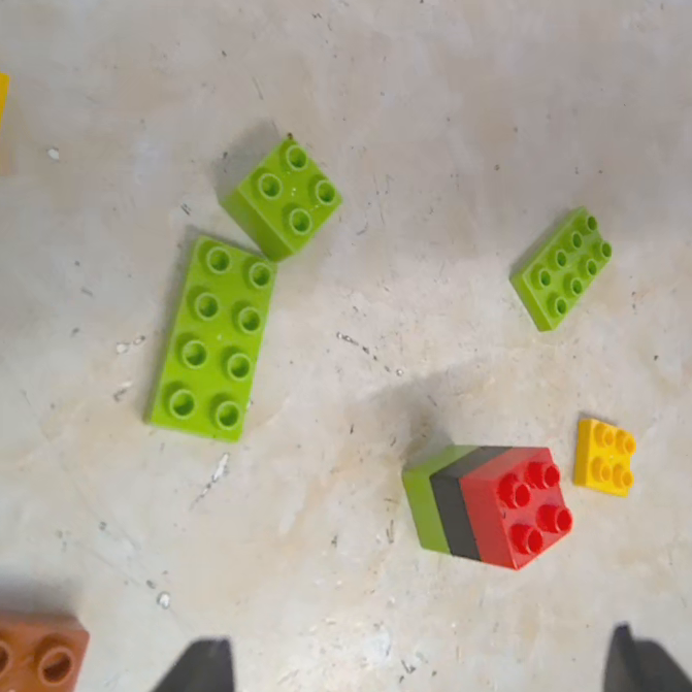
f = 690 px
Horizontally in the image, is the long lime green brick at x=569, y=264 on the left or the right of the small lime green lego brick at x=281, y=203?
Answer: Right
For grasp planning: is the width of the small lime green lego brick at x=281, y=203 less than 6.6 cm? Reply YES or NO.
Answer: YES
Is the long lime green brick at x=569, y=264 supposed to come closer to the camera or go farther from the camera to get to the brown-orange square plastic brick at x=20, y=655?
Answer: Closer
To be horizontally centred in the wrist-camera photo, does the brown-orange square plastic brick at x=20, y=655 need to move right or left?
Answer: Right
quick one: in the image, would the long lime green brick at x=569, y=264 go down or up to get to the brown-orange square plastic brick at x=20, y=655?
Answer: Down
For the brown-orange square plastic brick at x=20, y=655 to reach the small lime green lego brick at x=281, y=203, which vertical direction in the image does it need to move?
Answer: Up
